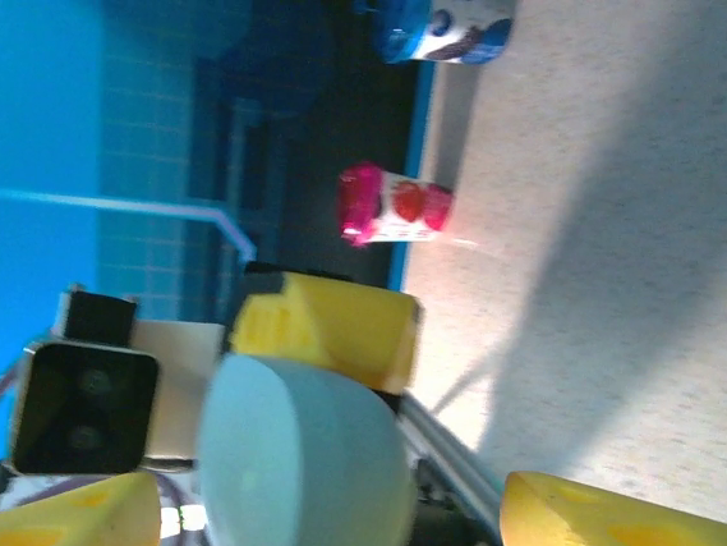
Image vertical correction to aim the gripper at the case seen at (302, 480): up
